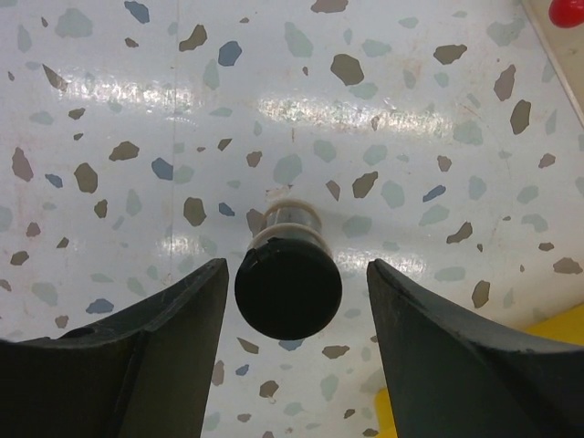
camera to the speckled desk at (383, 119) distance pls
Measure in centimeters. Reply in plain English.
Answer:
The speckled desk at (383, 119) is at a depth of 22.2 cm.
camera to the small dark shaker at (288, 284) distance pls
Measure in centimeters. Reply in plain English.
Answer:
The small dark shaker at (288, 284) is at a depth of 13.2 cm.
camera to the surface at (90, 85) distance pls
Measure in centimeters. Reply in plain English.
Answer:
The surface at (90, 85) is at a depth of 21.5 cm.
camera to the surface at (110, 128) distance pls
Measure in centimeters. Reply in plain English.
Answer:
The surface at (110, 128) is at a depth of 22.1 cm.
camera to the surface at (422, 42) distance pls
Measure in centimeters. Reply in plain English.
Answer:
The surface at (422, 42) is at a depth of 21.2 cm.
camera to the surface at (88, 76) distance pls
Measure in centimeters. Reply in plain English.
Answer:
The surface at (88, 76) is at a depth of 21.4 cm.
